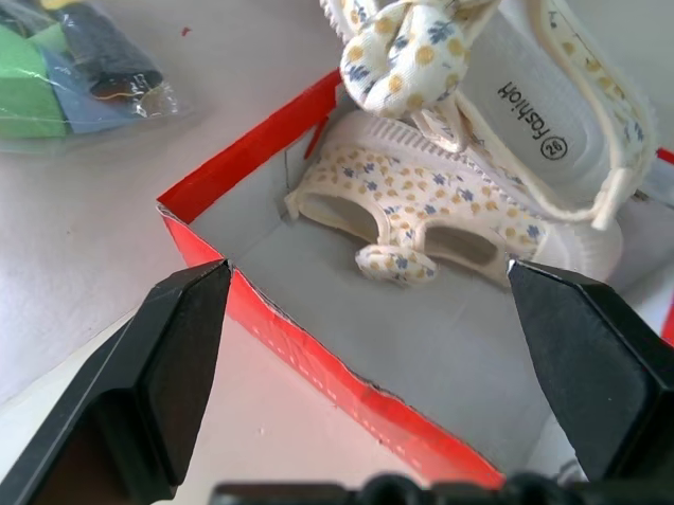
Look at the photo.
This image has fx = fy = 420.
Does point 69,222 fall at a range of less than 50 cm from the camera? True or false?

true

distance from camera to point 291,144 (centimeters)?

23.6 cm

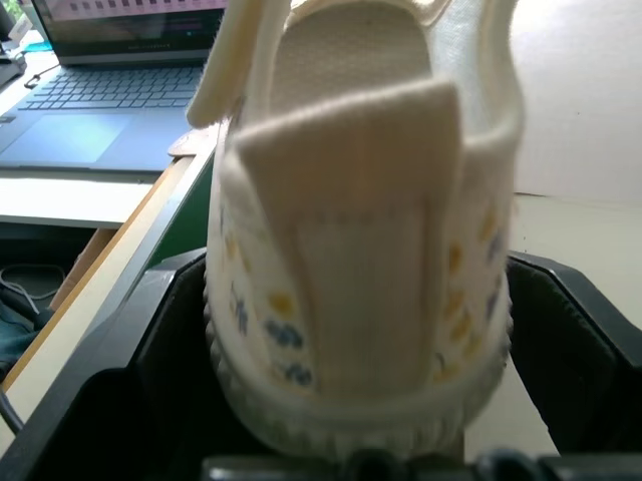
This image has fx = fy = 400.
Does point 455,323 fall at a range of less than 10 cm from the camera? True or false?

true

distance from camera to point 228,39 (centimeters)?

6.2 cm

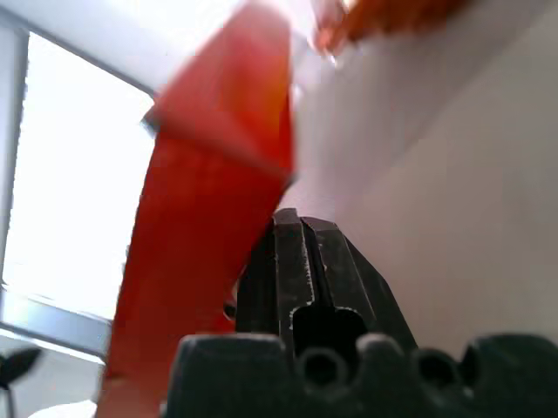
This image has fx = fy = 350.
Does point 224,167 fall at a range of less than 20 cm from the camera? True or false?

true

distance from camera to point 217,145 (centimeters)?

8.4 cm

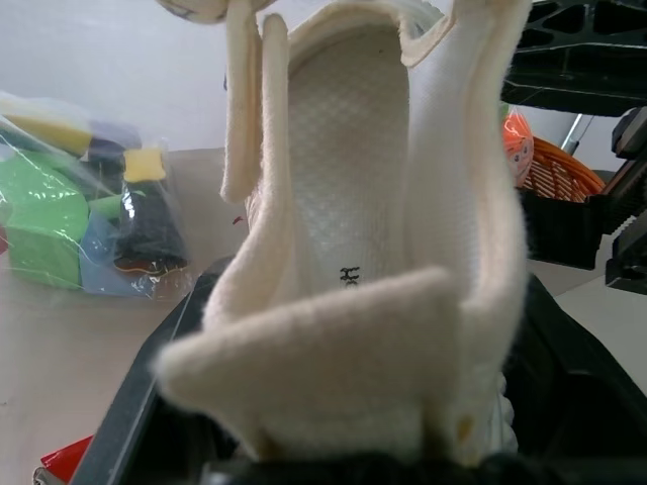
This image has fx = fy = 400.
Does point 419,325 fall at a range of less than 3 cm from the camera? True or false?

false

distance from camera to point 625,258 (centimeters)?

11.7 cm

